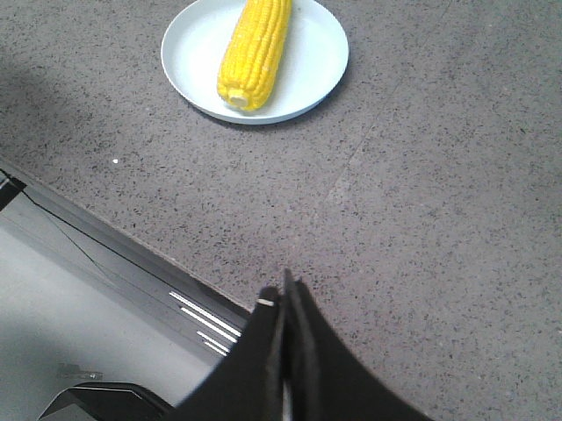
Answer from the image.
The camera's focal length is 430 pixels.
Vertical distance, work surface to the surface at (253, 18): 4.9 cm
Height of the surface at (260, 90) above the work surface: 3.4 cm
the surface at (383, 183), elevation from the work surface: 0.0 cm
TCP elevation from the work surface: 20.3 cm
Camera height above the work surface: 32.0 cm
